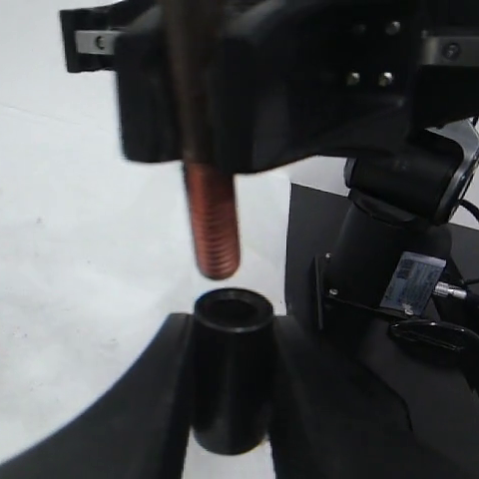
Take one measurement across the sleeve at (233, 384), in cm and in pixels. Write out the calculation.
Real size ≈ 3.6 cm
Edge pixels: (233, 287), (233, 454)
Size in the image = 454 - 287 = 167 px
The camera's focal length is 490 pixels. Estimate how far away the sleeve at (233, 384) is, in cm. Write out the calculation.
Depth = focal length × real size / size in the image = 490 × 3.6 / 167 = 10.6 cm
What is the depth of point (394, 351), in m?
0.41
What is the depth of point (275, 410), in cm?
10.5
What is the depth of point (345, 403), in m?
0.08
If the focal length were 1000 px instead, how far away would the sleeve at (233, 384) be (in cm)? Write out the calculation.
Depth = focal length × real size / size in the image = 1000 × 3.6 / 167 = 21.6 cm
